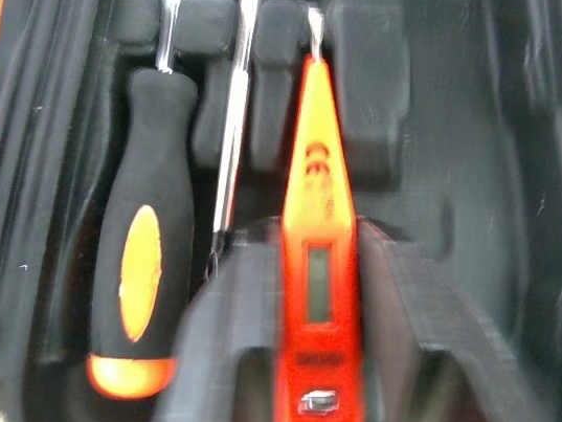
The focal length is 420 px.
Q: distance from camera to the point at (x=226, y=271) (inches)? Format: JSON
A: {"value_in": 3.1}
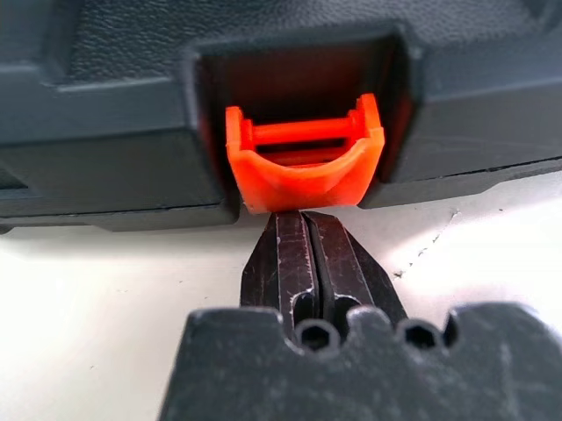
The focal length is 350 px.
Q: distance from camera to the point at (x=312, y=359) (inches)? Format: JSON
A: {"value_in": 1.8}
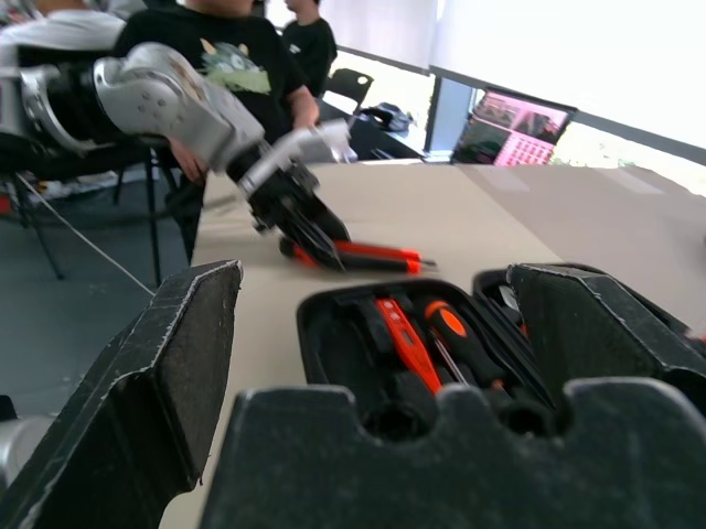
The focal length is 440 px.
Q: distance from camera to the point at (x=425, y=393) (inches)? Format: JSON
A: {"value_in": 10.5}
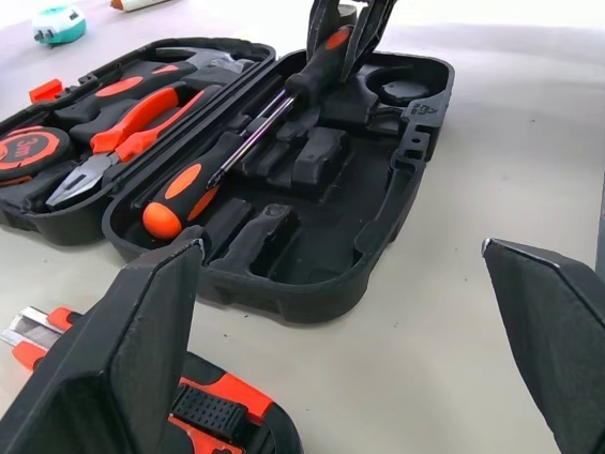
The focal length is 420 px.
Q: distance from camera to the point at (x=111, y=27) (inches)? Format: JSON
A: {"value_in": 22.4}
